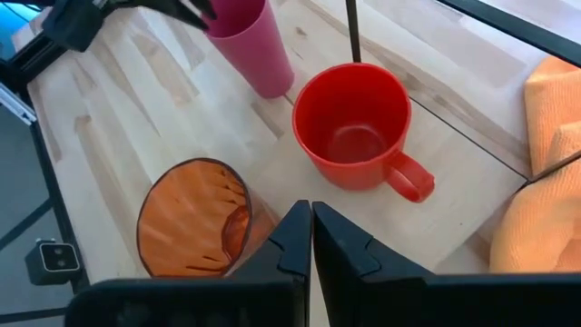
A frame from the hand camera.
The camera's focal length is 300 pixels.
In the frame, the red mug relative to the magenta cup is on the right.
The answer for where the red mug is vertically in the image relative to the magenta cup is down.
